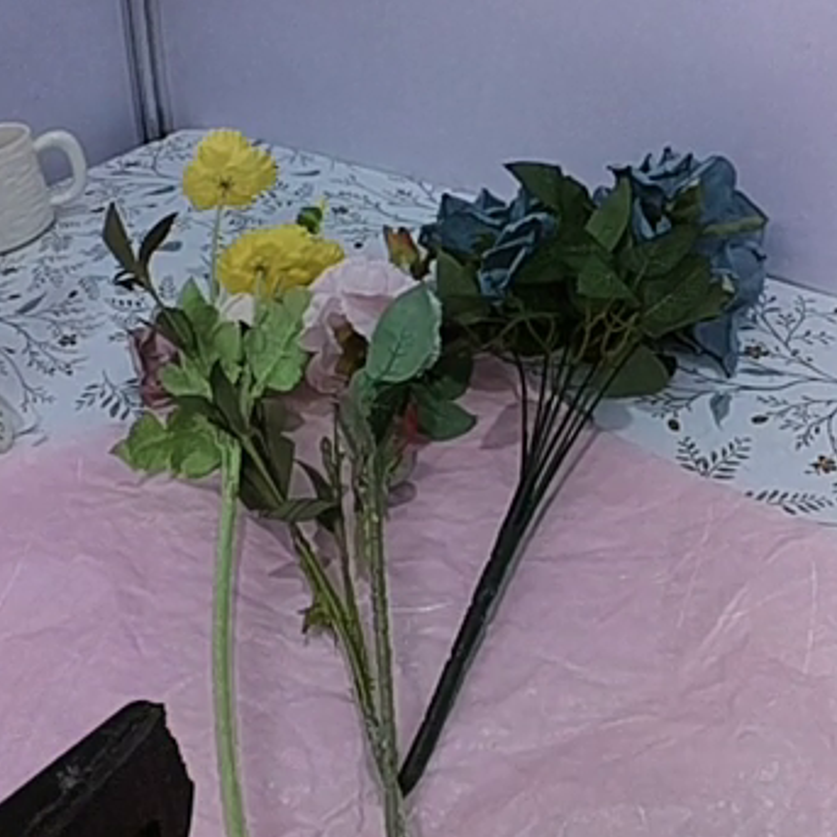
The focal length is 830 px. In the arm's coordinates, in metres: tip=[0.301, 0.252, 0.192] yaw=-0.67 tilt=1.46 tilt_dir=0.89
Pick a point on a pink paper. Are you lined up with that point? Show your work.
Pink paper: pixel (696, 660)
Going straight down, the gripper lands: below the picture
Offset right in the picture ≈ 0.073 m
Offset up in the picture ≈ 0.138 m
Picture right, in the arm's axes = (cos(yaw), sin(yaw)) = (cos(-0.67), sin(-0.67)) = (0.784, -0.621)
Picture up, in the arm's axes = (-sin(yaw), cos(yaw)) = (0.621, 0.784)
Move = offset right × picture right + offset up × picture up = 0.073 × (0.784, -0.621) + 0.138 × (0.621, 0.784) = (0.143, 0.063) m
Goal = tip + move = (0.301, 0.252) + (0.143, 0.063) = (0.444, 0.315) m
Length of the move = √(0.143² + 0.063²) = 0.156 m
Lined up (within 0.02 m)? 0.156 ≥ 0.02, so no
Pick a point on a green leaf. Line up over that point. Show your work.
Green leaf: pixel (403, 350)
Going straight down, the gripper lands: below the picture
Offset right in the picture ≈ -0.052 m
Offset up in the picture ≈ 0.284 m
Picture right, in the arm's axes = (cos(yaw), sin(yaw)) = (cos(-0.67), sin(-0.67)) = (0.784, -0.621)
Picture up, in the arm's axes = (-sin(yaw), cos(yaw)) = (0.621, 0.784)
Move = offset right × picture right + offset up × picture up = -0.052 × (0.784, -0.621) + 0.284 × (0.621, 0.784) = (0.136, 0.255) m
Goal = tip + move = (0.301, 0.252) + (0.136, 0.255) = (0.437, 0.507) m
Length of the move = √(0.136² + 0.255²) = 0.289 m
Already lined up (within 0.02 m)? 0.289 ≥ 0.02, so no
